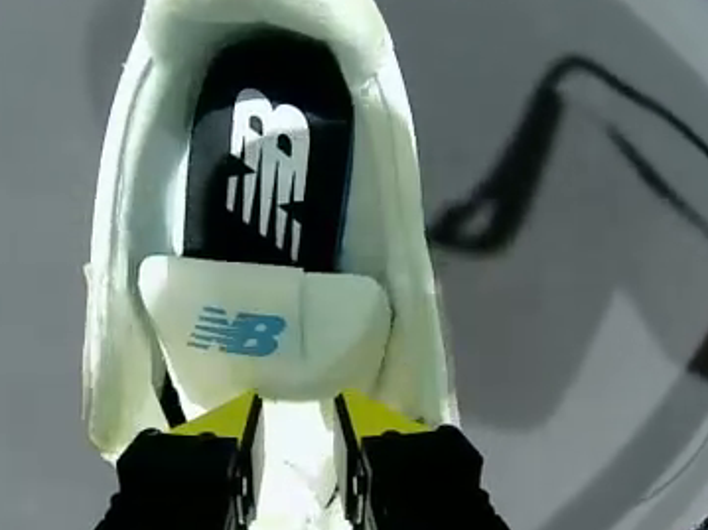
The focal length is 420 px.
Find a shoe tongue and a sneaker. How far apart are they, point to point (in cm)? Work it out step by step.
Shoe tongue: pixel (283, 331), depth ≈ 10.8 cm
Sneaker: pixel (213, 276), depth ≈ 11.0 cm
Offset in the image plane ≈ 2.3 cm
Depth offset = 11.0 - 10.8 = 0.2 cm
Distance = √(offset in the image plane² + depth offset²) = √(2.3² + 0.2²) = 2.3 cm
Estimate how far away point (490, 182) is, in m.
0.19
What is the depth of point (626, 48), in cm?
17.9
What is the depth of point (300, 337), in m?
0.11
